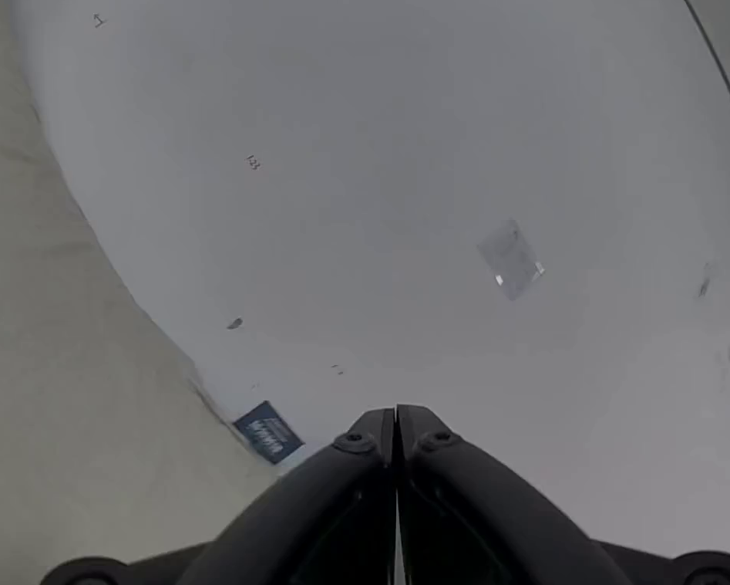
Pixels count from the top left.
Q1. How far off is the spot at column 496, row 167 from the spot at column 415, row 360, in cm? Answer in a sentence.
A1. The actual distance between the spot at column 415, row 360 and the spot at column 496, row 167 is close to 64.8 cm.

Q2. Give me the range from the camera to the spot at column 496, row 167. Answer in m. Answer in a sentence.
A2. The camera is separated from the spot at column 496, row 167 by 1.291 m.

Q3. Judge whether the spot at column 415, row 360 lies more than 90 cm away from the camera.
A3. yep

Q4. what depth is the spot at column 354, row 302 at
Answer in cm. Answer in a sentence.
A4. The estimated depth of the spot at column 354, row 302 from the camera is 124.3 cm.

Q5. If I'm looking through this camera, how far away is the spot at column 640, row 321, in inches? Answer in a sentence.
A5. The distance between the lens and the spot at column 640, row 321 is 59.0 in.

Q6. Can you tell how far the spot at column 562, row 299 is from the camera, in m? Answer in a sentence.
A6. Looking through the camera, the spot at column 562, row 299 is about 1.399 m away.

